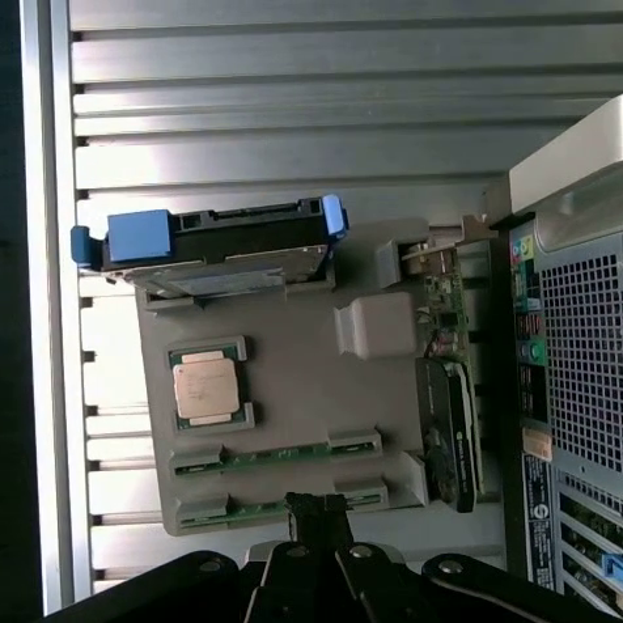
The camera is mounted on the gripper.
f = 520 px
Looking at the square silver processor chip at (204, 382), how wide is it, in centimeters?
4.2
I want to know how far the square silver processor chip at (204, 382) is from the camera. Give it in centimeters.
35.4
